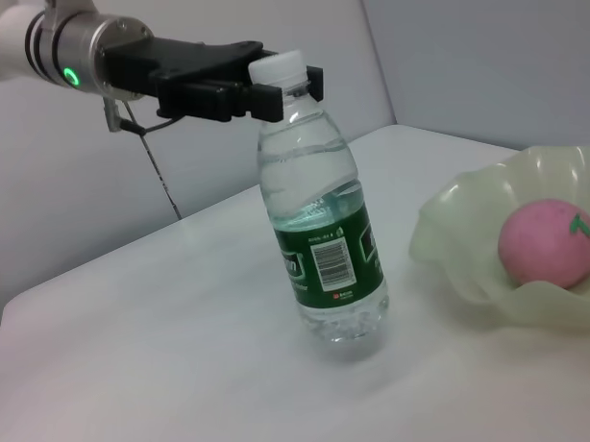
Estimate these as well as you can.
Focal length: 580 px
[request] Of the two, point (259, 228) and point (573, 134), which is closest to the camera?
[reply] Point (573, 134) is closer.
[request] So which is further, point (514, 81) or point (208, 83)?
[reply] Probably point (514, 81).
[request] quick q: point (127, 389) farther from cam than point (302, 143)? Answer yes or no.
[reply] Yes
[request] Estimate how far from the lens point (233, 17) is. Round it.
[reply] It's 78 cm away.
